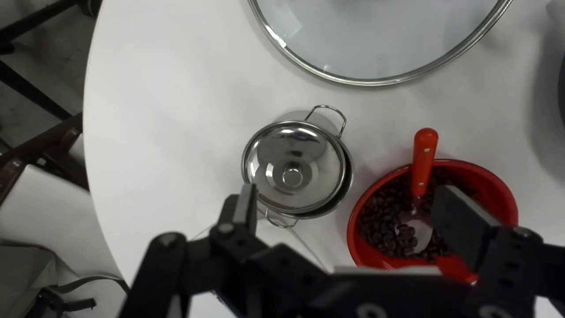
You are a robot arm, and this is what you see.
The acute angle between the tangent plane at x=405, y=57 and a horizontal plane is 1 deg.
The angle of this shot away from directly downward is 23 deg.
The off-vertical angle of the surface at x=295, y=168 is 77 deg.
